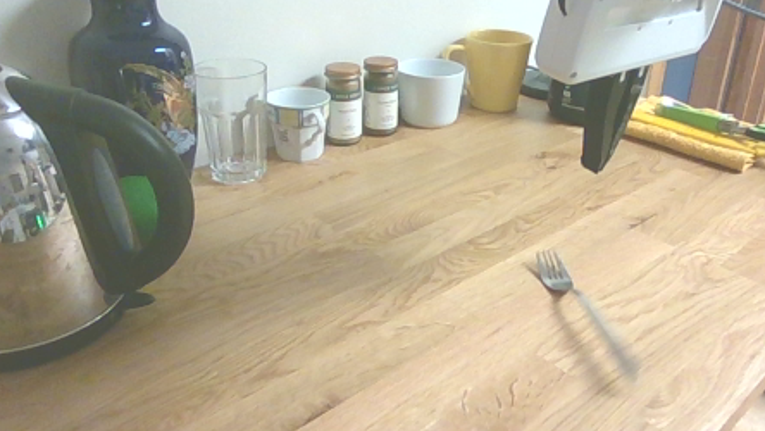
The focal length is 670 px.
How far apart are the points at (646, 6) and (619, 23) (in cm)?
3.6
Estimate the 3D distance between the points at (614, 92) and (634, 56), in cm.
3.4
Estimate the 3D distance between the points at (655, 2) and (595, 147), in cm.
13.1
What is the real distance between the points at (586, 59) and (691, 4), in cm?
13.6
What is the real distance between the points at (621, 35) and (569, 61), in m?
0.06
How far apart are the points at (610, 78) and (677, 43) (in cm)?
7.3
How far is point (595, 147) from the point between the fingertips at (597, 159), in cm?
1.8
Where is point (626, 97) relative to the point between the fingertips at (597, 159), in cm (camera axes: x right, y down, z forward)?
1.5, -5.1, -3.9
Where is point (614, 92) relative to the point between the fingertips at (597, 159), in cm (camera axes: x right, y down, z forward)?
0.1, -5.3, -5.5
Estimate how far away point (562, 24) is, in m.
0.47
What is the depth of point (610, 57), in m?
0.50
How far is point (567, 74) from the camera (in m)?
0.48
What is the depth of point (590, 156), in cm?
58.9
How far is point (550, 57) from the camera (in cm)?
47.9
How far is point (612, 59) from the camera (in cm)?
50.1
